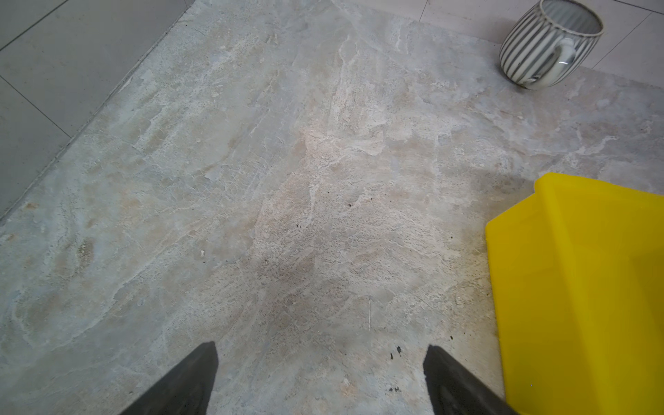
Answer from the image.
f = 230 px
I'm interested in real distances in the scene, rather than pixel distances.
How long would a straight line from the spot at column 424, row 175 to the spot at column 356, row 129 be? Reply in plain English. The distance is about 94 mm.
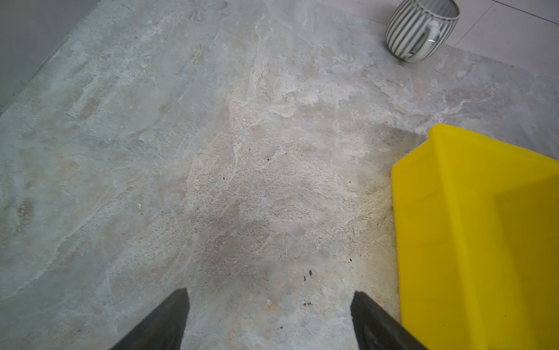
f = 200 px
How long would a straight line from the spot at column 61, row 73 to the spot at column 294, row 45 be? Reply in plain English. The distance is about 321 mm.
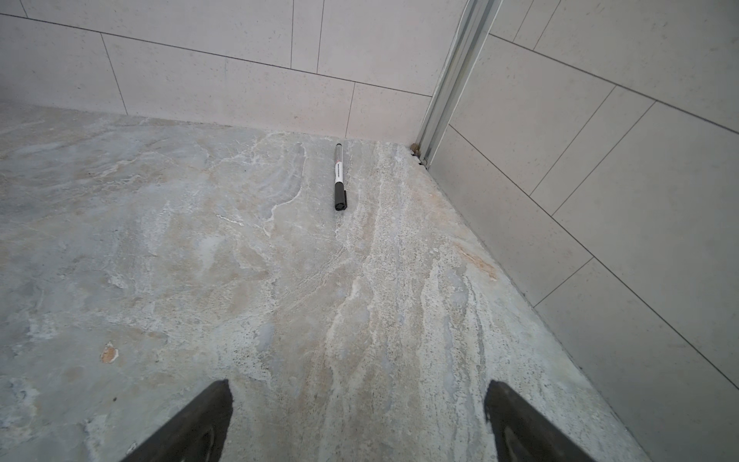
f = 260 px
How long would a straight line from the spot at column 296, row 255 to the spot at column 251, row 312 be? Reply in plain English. The distance is about 63 mm.
